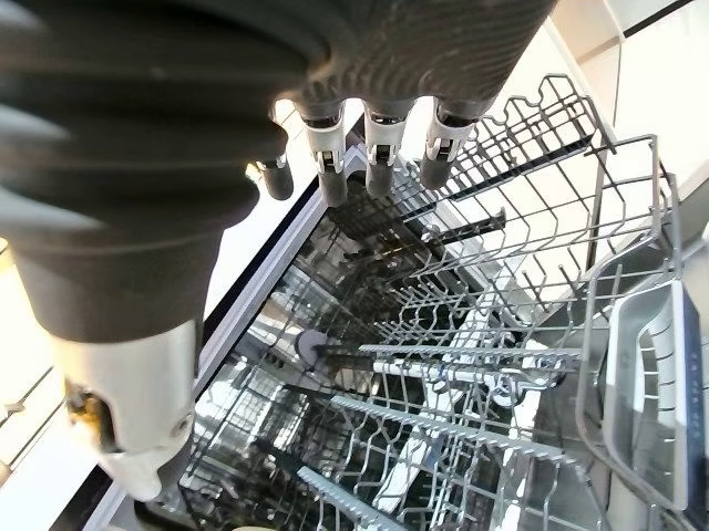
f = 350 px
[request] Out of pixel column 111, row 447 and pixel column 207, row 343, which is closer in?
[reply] Pixel column 111, row 447
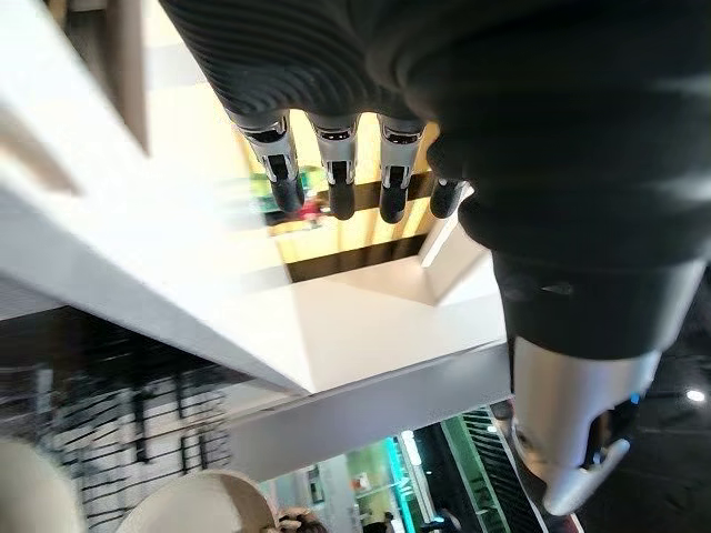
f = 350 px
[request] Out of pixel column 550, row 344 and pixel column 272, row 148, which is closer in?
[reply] Pixel column 550, row 344
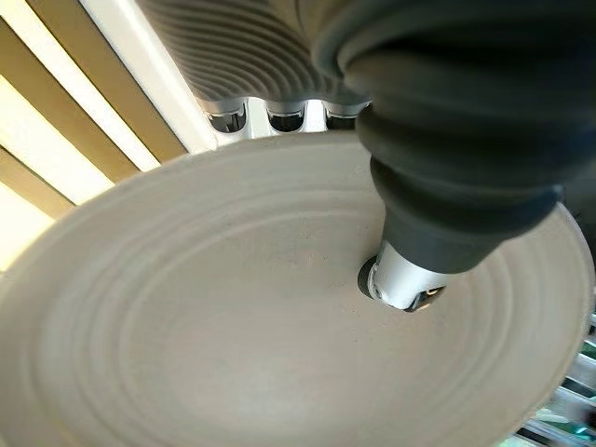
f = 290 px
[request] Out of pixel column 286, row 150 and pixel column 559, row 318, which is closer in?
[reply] Pixel column 286, row 150
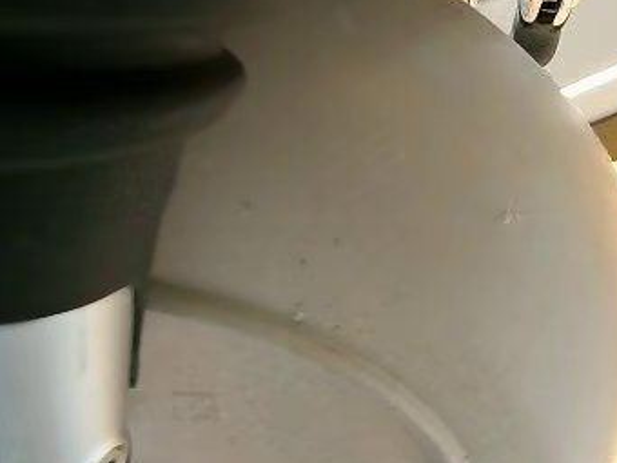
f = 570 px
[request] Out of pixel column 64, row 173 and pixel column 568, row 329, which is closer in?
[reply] Pixel column 64, row 173
